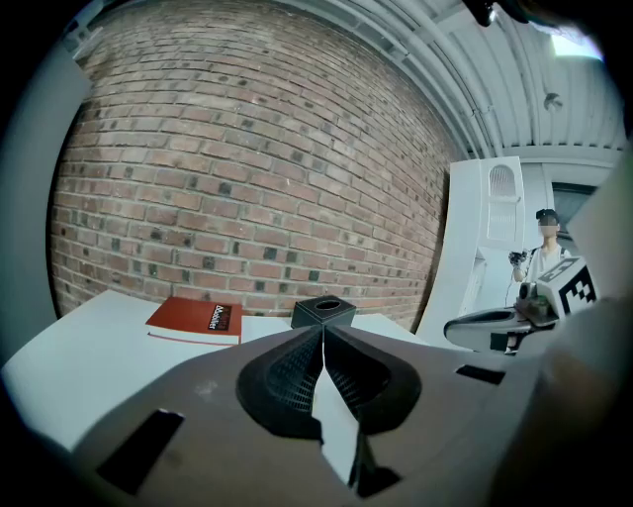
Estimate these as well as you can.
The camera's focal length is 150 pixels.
| distance camera to the point at <297, 325> | 44.3 cm |
| distance from camera to the point at <424, 325> | 89.2 cm |
| the point at <400, 152> distance from lens | 66.0 cm |
